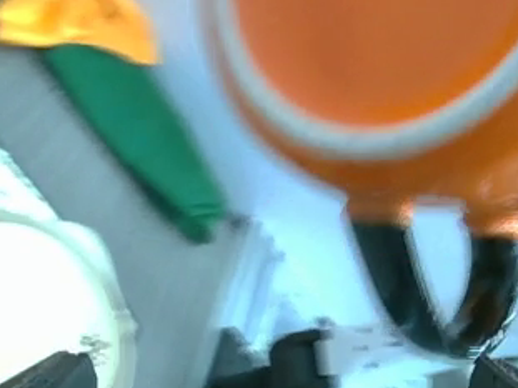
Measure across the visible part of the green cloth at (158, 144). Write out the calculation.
Actual span ≈ 24.9 cm
Opposite edges: (77, 45), (220, 221)
Apparent span = √((220 − 77)² + (221 − 45)²) = 227 px
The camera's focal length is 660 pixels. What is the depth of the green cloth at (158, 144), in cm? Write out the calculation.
Depth = focal length × actual span ÷ apparent span = 660 × 24.9 ÷ 227 = 72.4 cm
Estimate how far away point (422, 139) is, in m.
0.100
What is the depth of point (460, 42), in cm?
9.6
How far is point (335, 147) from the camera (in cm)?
11.0
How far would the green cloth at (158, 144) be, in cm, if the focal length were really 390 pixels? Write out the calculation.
Depth = focal length × actual span ÷ apparent span = 390 × 24.9 ÷ 227 = 42.8 cm
